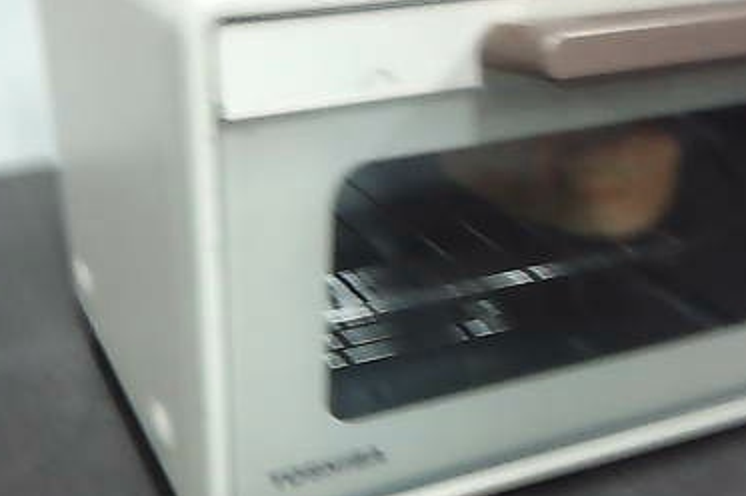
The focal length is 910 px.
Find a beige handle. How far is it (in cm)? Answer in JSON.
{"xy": [617, 43], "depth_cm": 22.4}
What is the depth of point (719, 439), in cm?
39.9
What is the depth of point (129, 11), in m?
0.248
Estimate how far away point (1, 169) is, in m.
0.696
